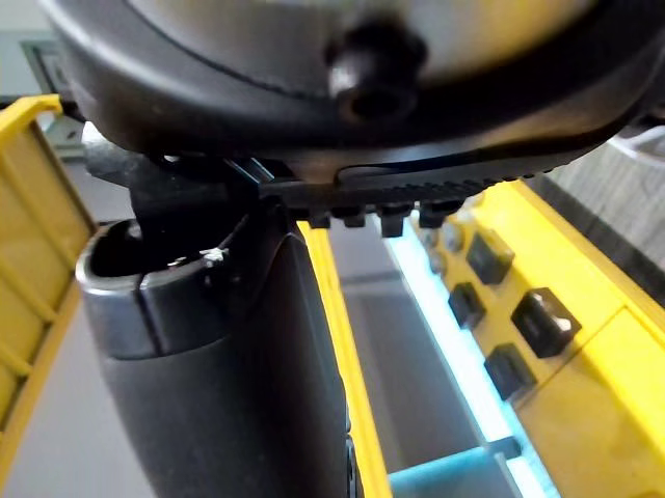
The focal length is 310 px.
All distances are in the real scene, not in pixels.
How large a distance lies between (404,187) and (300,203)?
2.6 cm

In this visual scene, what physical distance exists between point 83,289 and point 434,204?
0.269 feet

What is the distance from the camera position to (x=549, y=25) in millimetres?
44

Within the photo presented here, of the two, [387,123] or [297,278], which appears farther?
[297,278]

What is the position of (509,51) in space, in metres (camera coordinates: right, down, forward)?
(0.025, -0.030, 0.046)

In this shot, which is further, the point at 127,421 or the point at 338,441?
the point at 338,441

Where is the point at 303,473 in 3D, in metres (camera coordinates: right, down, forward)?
(-0.008, 0.052, 0.075)

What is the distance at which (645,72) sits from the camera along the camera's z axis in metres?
0.05

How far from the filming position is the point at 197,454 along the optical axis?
6.2 cm

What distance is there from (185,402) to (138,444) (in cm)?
1.8

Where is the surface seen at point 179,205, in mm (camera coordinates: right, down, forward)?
(-33, -10, 65)

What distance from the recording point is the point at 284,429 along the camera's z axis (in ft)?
0.22

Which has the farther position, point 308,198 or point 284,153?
point 308,198

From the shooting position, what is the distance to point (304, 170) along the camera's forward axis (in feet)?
0.21

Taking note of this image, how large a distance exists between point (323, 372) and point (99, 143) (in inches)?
2.78

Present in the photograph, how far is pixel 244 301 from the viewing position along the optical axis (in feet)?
0.19

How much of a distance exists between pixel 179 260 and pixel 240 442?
3.8cm

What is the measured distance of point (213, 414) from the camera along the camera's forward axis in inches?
2.31

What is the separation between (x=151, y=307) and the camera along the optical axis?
0.166 ft

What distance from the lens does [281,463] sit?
69mm
